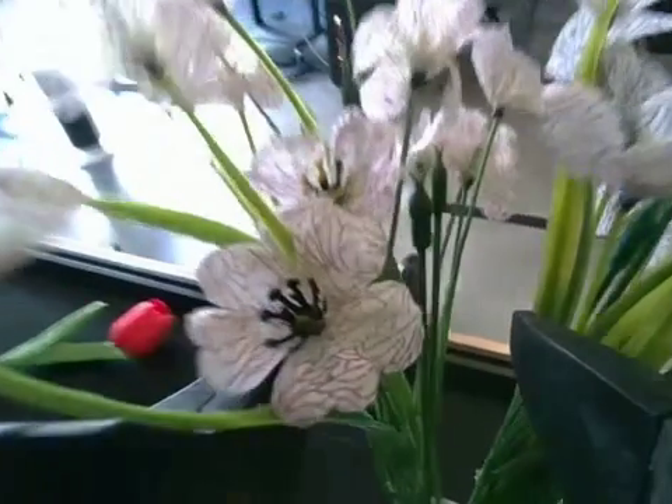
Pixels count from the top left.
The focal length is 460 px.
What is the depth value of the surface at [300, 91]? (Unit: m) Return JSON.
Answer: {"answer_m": 2.87}
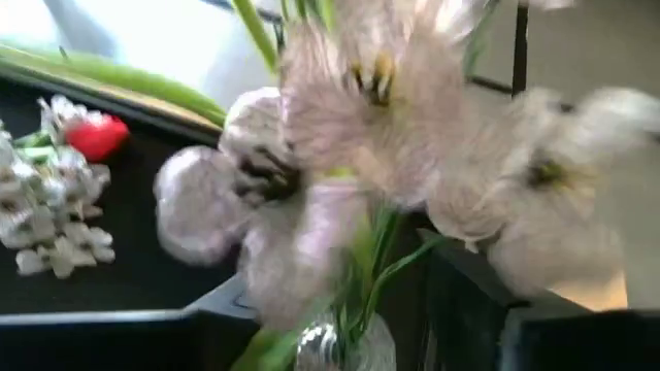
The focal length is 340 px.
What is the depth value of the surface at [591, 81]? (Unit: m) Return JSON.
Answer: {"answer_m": 1.83}
